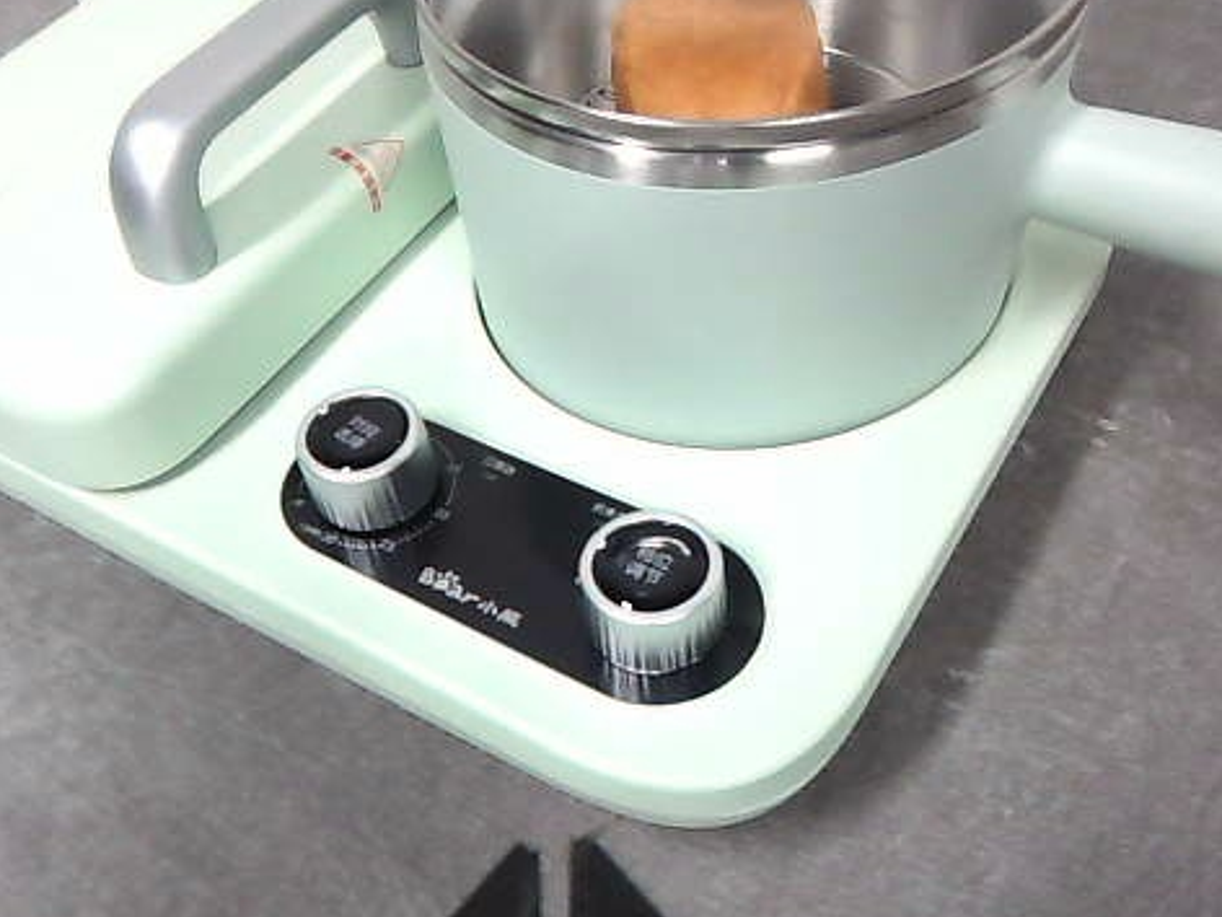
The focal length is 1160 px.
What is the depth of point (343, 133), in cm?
33.9
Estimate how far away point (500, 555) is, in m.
0.29
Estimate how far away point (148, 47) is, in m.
0.39
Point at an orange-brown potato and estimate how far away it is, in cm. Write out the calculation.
Location: (702, 50)
Opposite edges: (614, 53), (822, 53)
Size in pixels = 822 - 614 = 208 px
Physical size ≈ 4.9 cm
Distance from the camera = focal length * physical size / size in pixels = 1160 * 4.9 / 208 = 27.3 cm
